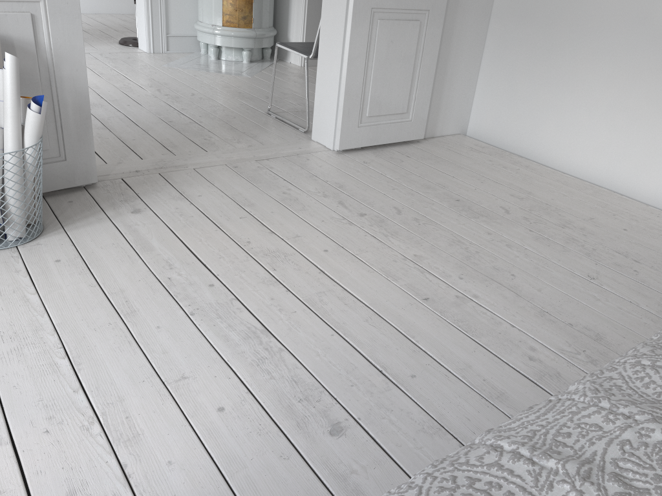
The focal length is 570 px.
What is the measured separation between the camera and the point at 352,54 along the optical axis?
2.99 meters

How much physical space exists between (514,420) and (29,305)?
1520mm

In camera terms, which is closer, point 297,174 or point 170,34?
point 297,174

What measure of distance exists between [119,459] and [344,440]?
501 mm

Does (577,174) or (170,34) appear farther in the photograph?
(170,34)

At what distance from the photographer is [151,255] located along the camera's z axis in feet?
6.66

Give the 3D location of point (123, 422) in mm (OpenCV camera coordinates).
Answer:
(-482, 409, 1329)

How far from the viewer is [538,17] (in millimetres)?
3308

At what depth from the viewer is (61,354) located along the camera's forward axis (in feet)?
4.98

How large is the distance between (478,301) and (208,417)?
100cm

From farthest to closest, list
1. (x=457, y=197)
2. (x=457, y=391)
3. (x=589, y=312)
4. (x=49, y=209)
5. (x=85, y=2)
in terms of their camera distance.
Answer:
1. (x=85, y=2)
2. (x=457, y=197)
3. (x=49, y=209)
4. (x=589, y=312)
5. (x=457, y=391)

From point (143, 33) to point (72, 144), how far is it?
3.49 metres

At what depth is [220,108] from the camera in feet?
12.7

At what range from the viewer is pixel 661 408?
2.10ft

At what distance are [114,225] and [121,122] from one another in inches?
55.2

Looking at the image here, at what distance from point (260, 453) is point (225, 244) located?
101 centimetres

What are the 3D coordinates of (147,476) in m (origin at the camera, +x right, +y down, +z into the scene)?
(-0.39, 0.49, 1.21)

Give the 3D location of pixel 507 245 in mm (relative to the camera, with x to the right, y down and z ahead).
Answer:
(732, -4, 2374)

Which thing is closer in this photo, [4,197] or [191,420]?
[191,420]

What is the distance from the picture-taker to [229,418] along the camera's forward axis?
4.50 feet

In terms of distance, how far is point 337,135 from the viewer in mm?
3199

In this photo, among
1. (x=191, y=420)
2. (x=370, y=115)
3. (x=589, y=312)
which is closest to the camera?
(x=191, y=420)

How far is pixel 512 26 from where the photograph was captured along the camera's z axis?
3.45 meters
